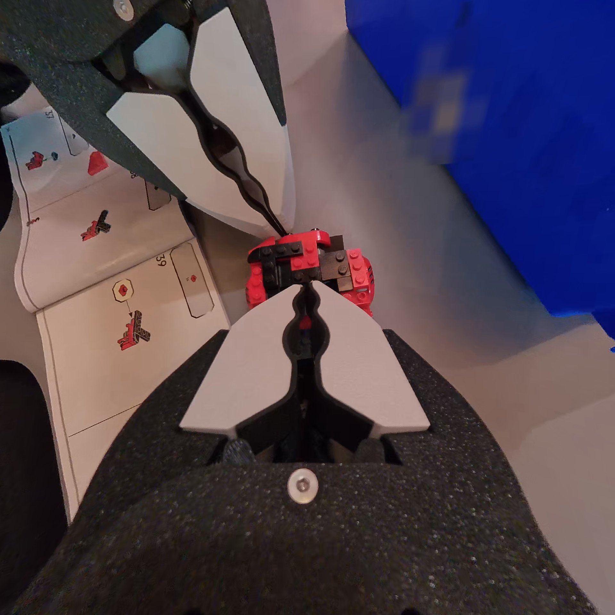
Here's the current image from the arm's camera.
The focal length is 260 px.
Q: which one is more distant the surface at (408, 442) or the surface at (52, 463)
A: surface at (52, 463)
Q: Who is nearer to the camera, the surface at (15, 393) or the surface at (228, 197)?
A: surface at (228, 197)
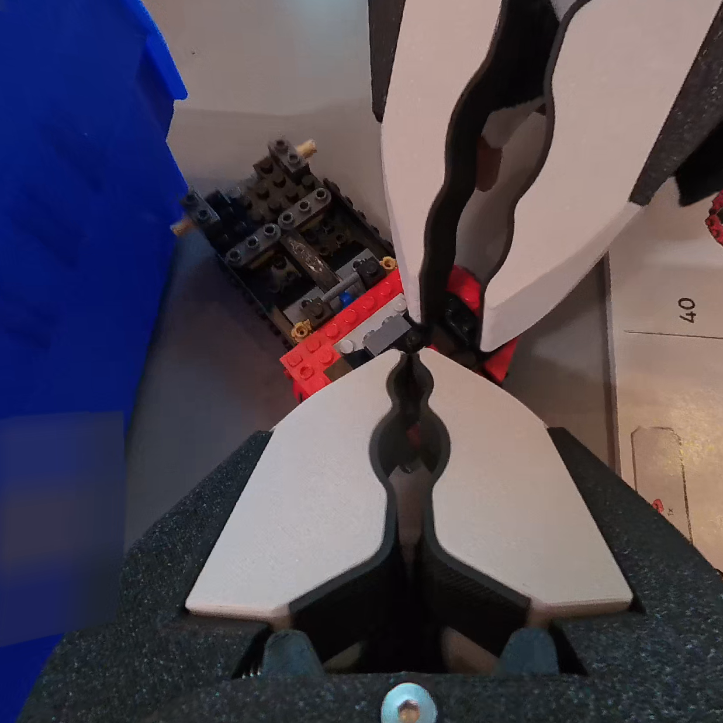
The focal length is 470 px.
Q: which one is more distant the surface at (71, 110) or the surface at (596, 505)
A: surface at (71, 110)
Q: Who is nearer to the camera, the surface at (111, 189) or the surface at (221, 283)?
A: surface at (111, 189)
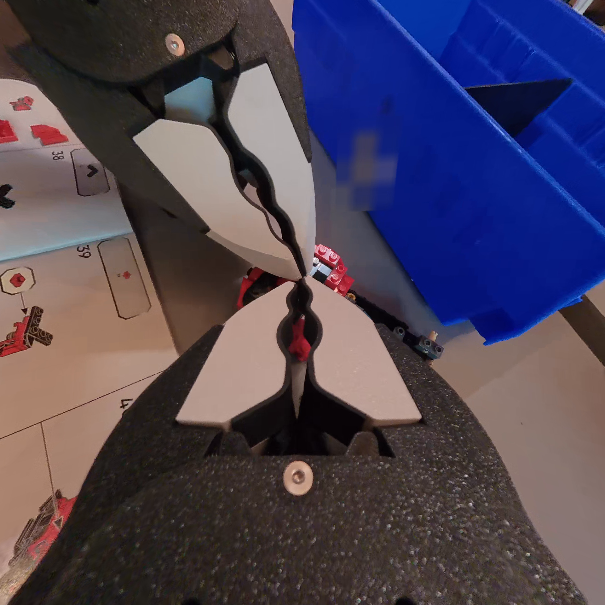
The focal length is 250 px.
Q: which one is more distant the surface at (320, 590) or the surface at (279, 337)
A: surface at (279, 337)
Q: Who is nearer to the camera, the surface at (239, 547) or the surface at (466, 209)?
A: surface at (239, 547)
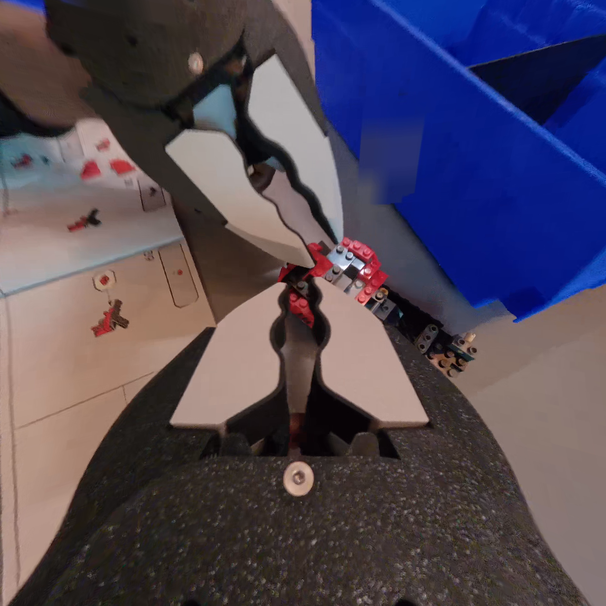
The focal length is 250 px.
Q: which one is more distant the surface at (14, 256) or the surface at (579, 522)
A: surface at (14, 256)
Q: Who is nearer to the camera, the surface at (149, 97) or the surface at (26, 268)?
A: surface at (149, 97)
